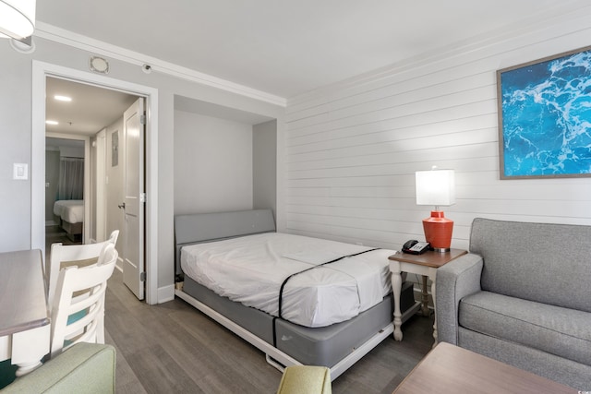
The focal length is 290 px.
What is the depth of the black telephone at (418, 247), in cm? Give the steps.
Edge pixels: (403, 244), (431, 249)
Physical size across the line of sight: about 23.3 cm
Size in the image = sqrt((431 - 403)^2 + (249 - 244)^2) = 28 px
Depth = focal length * physical size / size in the image = 290 * 23.3 / 28 = 241.3 cm
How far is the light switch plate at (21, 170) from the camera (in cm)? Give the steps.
Edge pixels: (20, 163), (20, 180)
Physical size across the line of sight: about 13.3 cm
Size in the image = 180 - 163 = 17 px
Depth = focal length * physical size / size in the image = 290 * 13.3 / 17 = 226.9 cm
